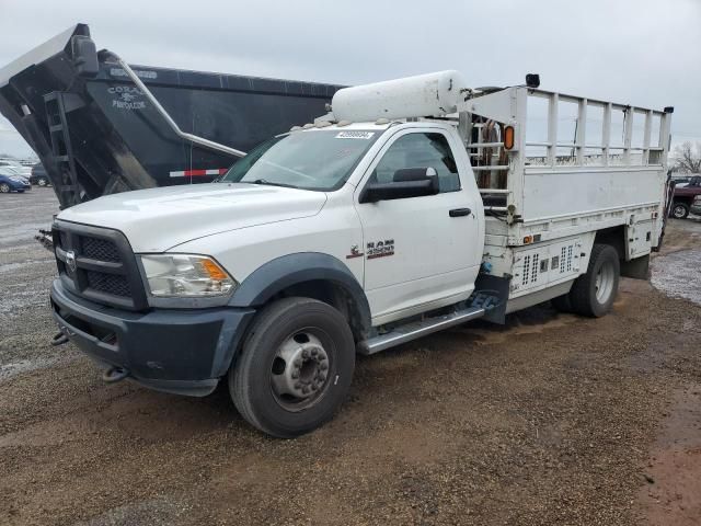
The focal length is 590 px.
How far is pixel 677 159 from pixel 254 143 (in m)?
55.9

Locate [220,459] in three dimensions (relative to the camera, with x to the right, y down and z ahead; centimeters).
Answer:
(-78, 119, 354)

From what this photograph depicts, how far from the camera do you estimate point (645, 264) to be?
7.81 metres

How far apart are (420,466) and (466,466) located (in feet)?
0.90

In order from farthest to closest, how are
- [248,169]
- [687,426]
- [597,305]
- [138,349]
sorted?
[597,305] → [248,169] → [687,426] → [138,349]

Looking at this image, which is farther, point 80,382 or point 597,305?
point 597,305

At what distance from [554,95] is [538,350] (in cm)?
246

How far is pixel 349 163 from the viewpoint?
14.2ft

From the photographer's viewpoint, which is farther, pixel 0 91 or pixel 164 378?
pixel 0 91

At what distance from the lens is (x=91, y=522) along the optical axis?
2955 millimetres

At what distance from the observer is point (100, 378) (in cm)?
477

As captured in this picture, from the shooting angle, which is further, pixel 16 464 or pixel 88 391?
pixel 88 391

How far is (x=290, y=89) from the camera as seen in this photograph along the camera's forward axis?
8.26 meters

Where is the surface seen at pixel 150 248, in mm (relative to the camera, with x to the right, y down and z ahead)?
(-1124, -83, 3303)

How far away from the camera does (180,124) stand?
7.26 m

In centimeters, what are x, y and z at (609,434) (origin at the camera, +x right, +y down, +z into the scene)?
(172, 114, 390)

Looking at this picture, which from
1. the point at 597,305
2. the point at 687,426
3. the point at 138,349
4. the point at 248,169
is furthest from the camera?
the point at 597,305

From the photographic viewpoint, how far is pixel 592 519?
2998mm

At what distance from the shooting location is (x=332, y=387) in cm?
394

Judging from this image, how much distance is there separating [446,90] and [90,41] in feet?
12.2

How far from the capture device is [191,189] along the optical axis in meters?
4.45

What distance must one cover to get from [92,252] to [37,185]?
4063cm

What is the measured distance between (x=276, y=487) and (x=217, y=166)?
17.2 ft
